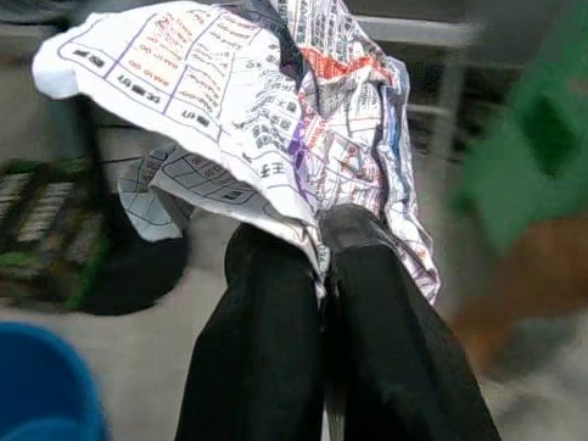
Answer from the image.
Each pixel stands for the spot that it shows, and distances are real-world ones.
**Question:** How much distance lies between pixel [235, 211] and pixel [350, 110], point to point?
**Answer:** Approx. 0.052 meters.

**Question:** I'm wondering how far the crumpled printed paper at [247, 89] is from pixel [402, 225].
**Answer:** Approx. 0.047 meters.

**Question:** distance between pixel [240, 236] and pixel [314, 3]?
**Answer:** Approx. 0.060 meters.

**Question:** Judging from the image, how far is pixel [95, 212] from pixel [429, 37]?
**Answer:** Approx. 0.684 meters.

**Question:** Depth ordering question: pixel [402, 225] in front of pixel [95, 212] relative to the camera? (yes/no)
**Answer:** Yes.

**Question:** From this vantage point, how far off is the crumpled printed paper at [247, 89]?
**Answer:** Approx. 0.095 meters.

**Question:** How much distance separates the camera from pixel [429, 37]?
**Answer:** Approx. 0.880 meters.

